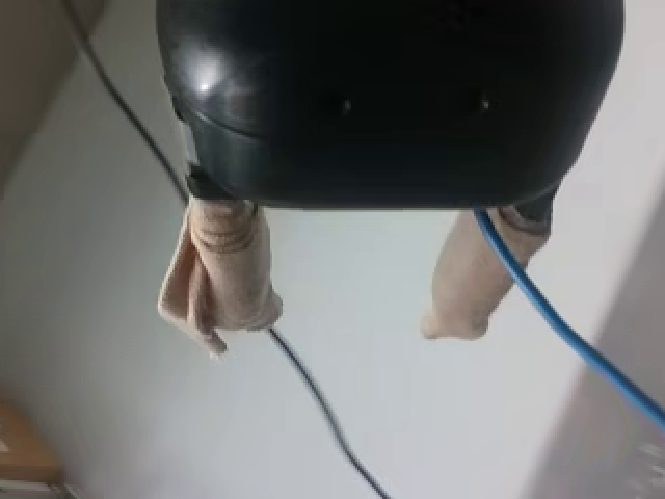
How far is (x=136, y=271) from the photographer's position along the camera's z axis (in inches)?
65.27

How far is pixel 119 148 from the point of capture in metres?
1.92

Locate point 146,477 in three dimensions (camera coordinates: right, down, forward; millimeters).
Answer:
(-411, 504, 1378)

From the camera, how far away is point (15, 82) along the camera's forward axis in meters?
2.12

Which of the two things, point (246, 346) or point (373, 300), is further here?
point (246, 346)

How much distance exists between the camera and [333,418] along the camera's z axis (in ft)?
4.03

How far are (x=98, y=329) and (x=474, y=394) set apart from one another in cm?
101.3

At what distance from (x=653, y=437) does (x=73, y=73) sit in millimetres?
2297

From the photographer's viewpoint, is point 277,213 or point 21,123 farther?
point 21,123

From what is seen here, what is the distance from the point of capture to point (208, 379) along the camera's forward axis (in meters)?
1.40

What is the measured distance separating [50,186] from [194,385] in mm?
997

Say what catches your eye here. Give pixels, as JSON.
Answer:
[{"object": "cable", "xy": [589, 360]}]

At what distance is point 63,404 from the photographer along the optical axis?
62.79 inches

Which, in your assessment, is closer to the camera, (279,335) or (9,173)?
(279,335)

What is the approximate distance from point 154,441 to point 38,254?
2.710ft

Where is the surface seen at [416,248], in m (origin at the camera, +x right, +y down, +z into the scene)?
(0.171, -0.002, 1.287)

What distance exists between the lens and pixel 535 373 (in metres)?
1.08

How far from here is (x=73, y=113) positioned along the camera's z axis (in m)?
2.13
